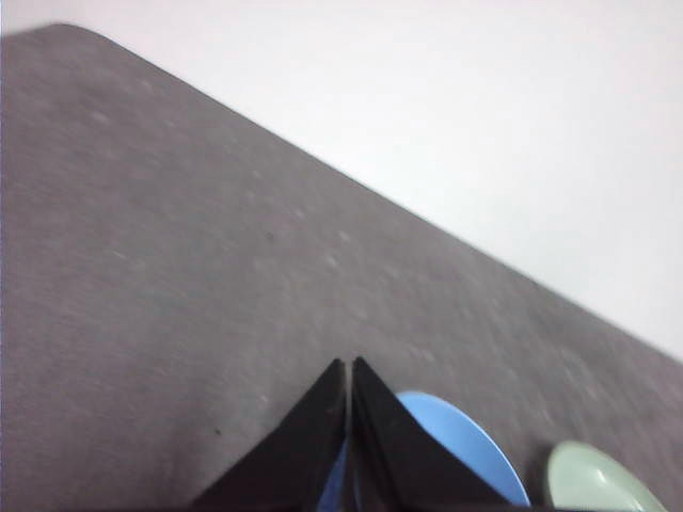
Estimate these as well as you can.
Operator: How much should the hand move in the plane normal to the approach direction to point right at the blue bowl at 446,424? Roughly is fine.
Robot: In the tool frame, pointing the fingers straight at the blue bowl at 446,424 calls for a shift of 7 centimeters to the right and 18 centimeters down.
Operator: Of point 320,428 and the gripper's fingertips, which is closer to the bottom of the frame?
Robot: Point 320,428 is closer to the bottom edge than the gripper's fingertips.
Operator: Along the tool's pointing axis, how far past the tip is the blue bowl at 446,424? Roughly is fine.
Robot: Approx. 20 centimeters.
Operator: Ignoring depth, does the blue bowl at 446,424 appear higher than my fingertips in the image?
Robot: No.
